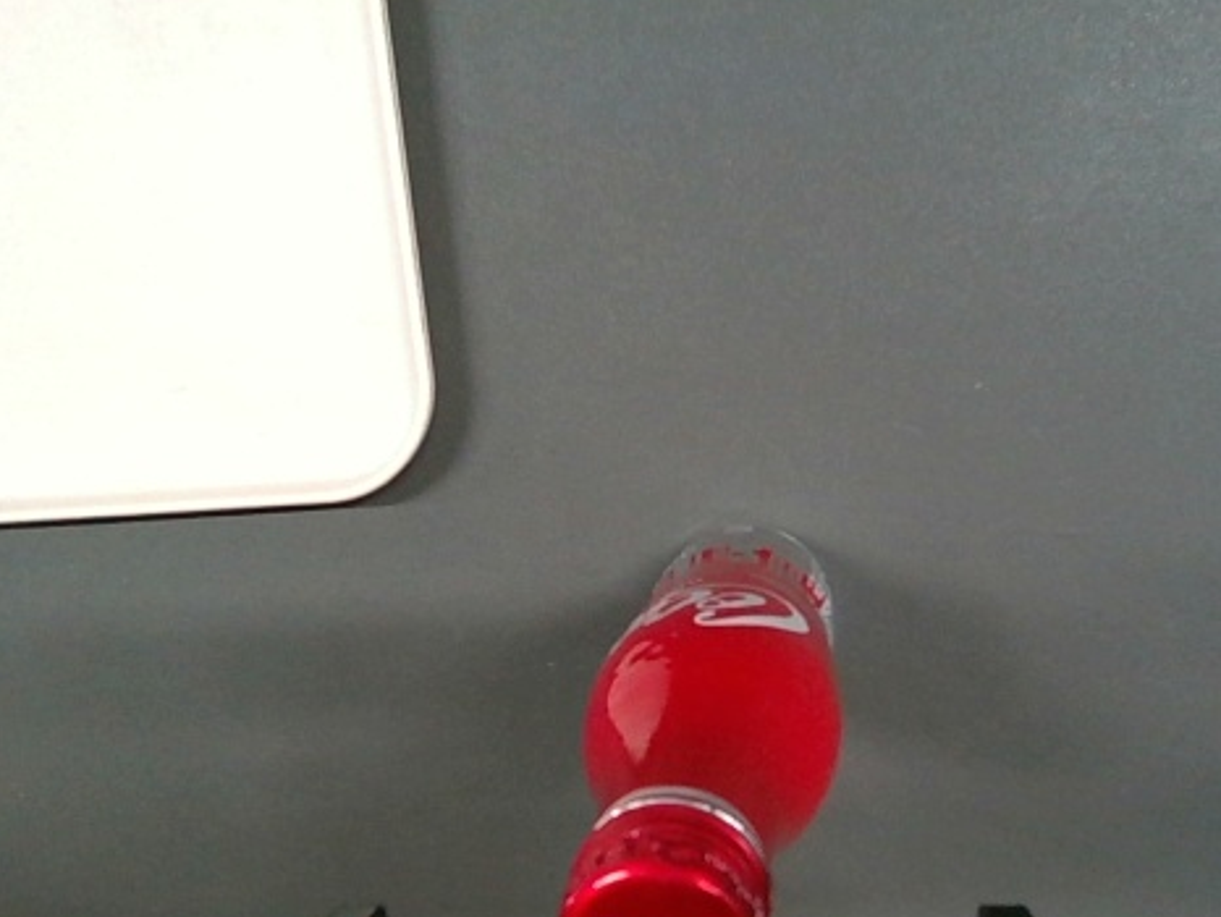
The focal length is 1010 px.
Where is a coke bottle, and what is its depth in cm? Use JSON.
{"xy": [713, 698], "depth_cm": 17.8}
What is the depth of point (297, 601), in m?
0.312
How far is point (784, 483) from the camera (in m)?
0.297
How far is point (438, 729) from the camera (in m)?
0.319
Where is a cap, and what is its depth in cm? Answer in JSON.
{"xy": [666, 894], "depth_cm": 12.9}
